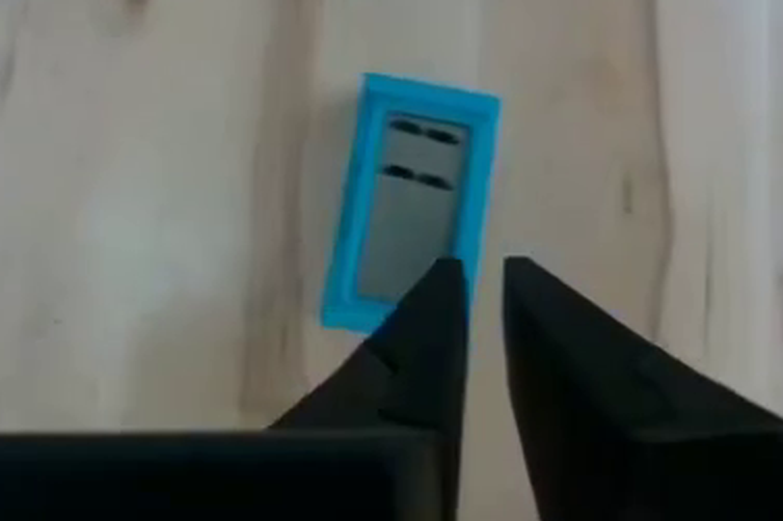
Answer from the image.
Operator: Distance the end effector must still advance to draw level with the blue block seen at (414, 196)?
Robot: Around 6.1 cm.
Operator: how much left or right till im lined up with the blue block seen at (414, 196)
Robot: Left: 1.6 cm.
